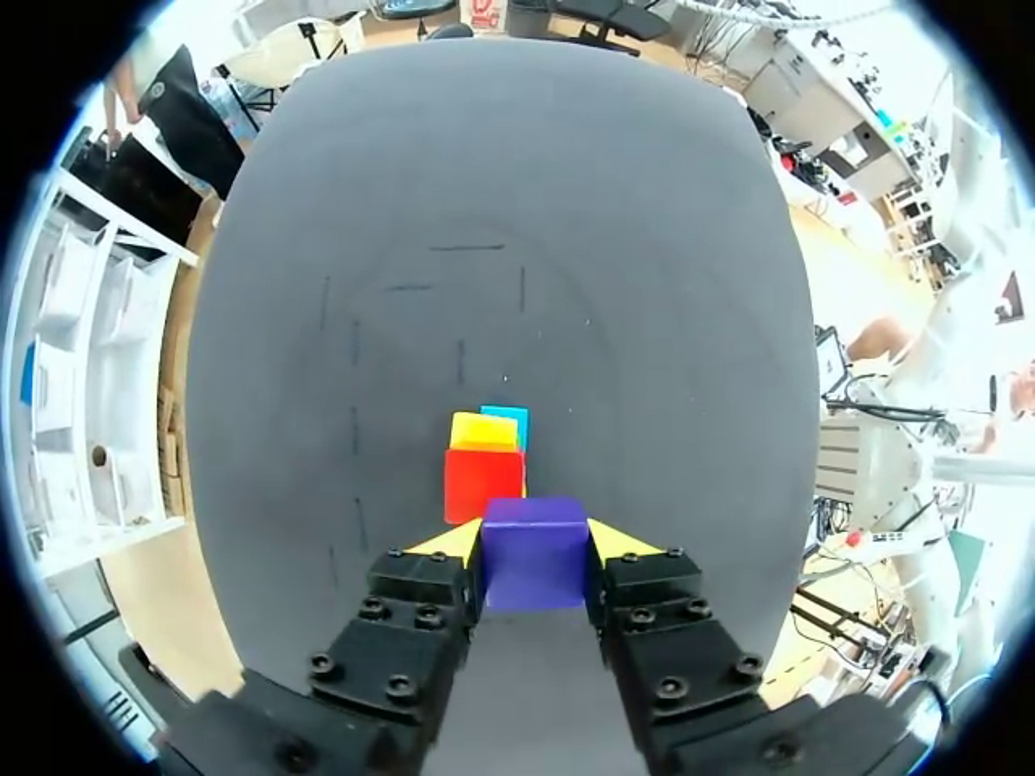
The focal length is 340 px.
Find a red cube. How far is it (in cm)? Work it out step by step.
Pixel: (485, 485)
Endpoints: (445, 487), (521, 487)
Size in pixels = 521 - 445 = 76 px
Actual size ≈ 2.9 cm
Depth = focal length × actual size / size in pixels = 340 × 2.9 / 76 = 13.0 cm
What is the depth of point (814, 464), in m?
0.28
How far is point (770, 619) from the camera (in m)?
0.27
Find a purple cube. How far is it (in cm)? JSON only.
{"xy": [536, 548], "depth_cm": 9.6}
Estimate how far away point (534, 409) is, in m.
0.25
